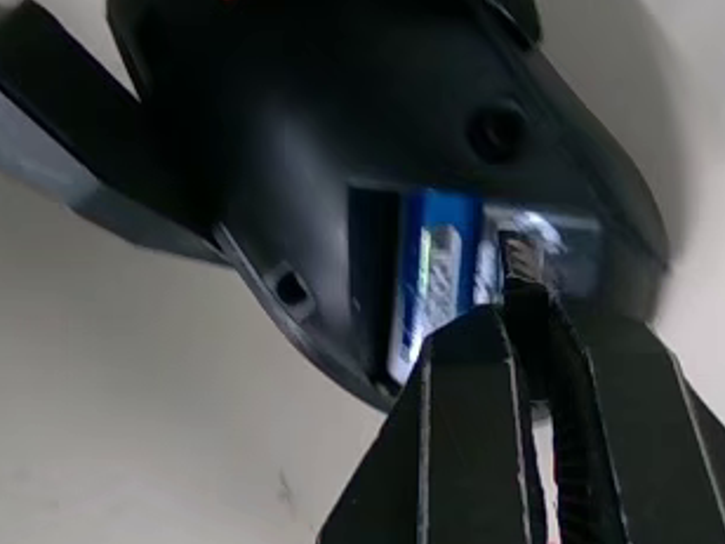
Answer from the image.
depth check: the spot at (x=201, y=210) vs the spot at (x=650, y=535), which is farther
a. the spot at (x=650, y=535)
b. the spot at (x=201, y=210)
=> b. the spot at (x=201, y=210)
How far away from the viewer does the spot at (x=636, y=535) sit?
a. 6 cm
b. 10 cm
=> a. 6 cm
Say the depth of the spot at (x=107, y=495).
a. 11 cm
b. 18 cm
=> b. 18 cm
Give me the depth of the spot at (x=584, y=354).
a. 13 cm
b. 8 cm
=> b. 8 cm
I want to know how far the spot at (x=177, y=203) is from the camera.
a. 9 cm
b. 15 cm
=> b. 15 cm
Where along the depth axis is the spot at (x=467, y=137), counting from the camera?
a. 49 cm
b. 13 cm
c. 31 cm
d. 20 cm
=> b. 13 cm
